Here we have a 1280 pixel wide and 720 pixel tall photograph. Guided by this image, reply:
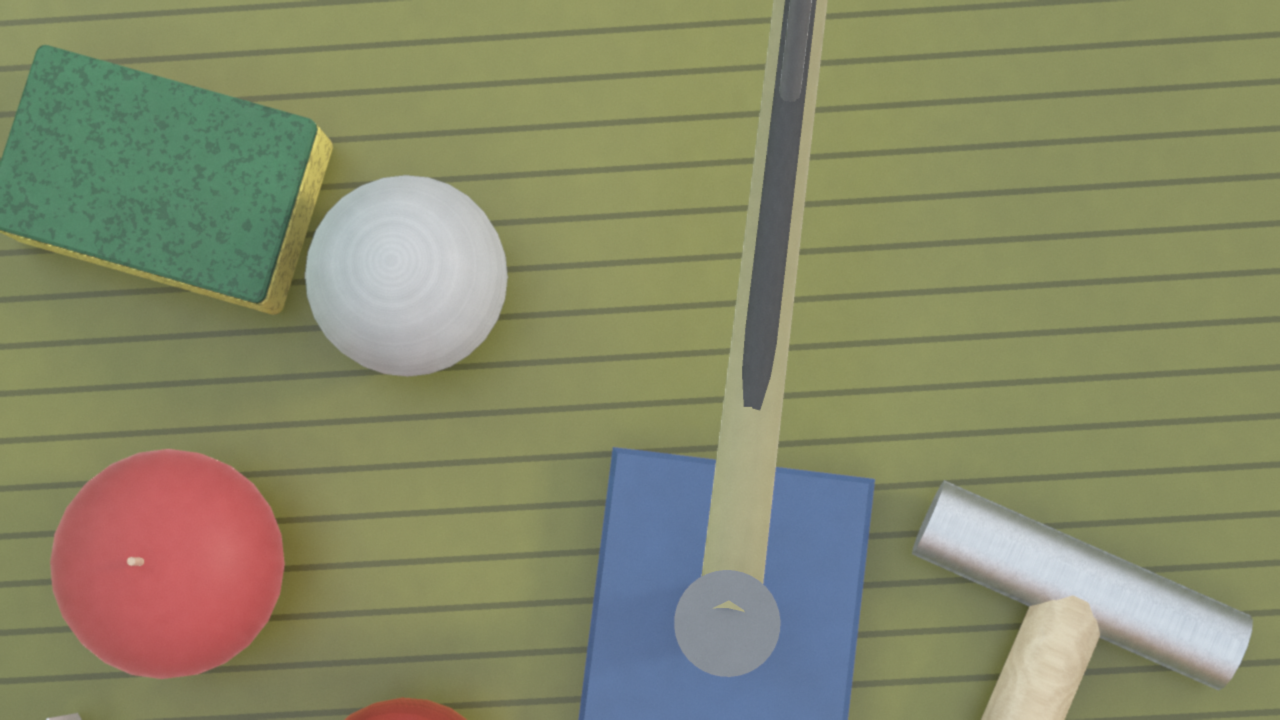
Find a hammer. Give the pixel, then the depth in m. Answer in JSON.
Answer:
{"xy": [1074, 605], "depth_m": 0.700}

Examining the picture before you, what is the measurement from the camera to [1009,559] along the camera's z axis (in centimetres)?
70.1

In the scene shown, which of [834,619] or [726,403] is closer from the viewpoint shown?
[726,403]

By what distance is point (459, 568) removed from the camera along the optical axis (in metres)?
0.734

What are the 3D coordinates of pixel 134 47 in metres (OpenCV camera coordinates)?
(-0.180, -0.111, 0.759)

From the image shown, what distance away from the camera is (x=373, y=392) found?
2.434 feet

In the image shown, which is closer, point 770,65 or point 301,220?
point 770,65

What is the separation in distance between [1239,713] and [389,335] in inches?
12.25

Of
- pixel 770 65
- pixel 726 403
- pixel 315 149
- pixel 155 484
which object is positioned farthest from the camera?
pixel 315 149

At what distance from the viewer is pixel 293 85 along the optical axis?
0.755m

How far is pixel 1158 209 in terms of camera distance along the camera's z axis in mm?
738

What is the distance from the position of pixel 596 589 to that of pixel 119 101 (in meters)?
0.230

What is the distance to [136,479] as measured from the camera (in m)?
0.681

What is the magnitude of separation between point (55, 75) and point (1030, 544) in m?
0.363

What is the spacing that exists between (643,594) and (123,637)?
0.170m

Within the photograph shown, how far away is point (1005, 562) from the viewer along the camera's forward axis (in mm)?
702

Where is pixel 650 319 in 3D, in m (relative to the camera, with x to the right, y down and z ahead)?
(0.004, -0.014, 0.741)

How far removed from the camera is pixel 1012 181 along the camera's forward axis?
741 millimetres
